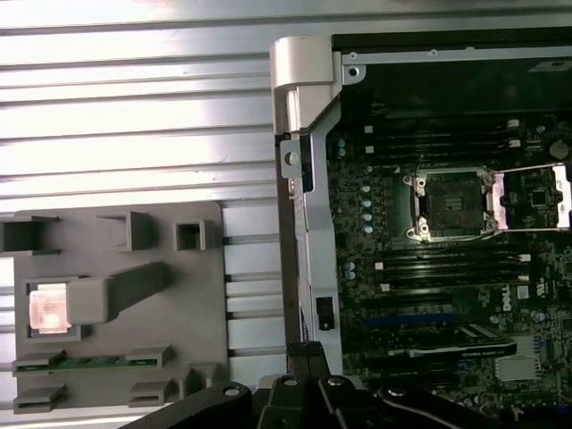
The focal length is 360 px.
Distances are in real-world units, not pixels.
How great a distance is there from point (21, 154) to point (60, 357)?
22.0cm

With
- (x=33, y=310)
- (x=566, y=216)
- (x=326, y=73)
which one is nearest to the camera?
(x=326, y=73)

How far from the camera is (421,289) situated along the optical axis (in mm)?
360

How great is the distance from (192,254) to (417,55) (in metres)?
0.275

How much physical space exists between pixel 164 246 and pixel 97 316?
147 mm

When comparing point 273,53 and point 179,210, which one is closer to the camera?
point 273,53

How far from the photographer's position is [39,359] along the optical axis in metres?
0.343

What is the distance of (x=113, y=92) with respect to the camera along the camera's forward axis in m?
0.382

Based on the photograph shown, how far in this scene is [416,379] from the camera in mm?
357

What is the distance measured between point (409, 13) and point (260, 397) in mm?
426

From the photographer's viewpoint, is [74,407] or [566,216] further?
[74,407]

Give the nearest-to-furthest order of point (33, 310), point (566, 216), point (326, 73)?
1. point (326, 73)
2. point (566, 216)
3. point (33, 310)

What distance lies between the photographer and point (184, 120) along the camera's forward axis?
38.2 cm

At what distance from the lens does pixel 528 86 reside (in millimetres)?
284

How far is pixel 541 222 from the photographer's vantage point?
0.366 m

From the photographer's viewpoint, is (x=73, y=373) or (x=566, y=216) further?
(x=73, y=373)

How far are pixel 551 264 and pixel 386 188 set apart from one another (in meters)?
0.193

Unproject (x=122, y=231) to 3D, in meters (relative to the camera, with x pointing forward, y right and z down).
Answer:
(0.371, -0.170, 0.014)

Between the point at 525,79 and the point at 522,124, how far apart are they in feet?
0.393

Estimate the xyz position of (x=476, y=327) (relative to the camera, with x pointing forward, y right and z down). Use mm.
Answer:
(323, 177, 100)

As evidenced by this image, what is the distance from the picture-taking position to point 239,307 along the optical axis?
1.234 ft

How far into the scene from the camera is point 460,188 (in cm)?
36.2

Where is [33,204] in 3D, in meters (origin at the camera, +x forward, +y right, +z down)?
(0.377, -0.269, -0.015)
